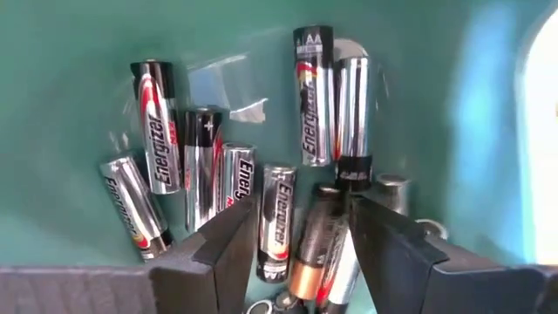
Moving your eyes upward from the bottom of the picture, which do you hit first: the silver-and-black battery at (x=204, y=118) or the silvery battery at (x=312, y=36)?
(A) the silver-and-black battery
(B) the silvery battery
A

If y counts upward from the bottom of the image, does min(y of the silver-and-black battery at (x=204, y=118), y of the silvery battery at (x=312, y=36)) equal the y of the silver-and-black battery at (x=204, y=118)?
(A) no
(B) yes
B

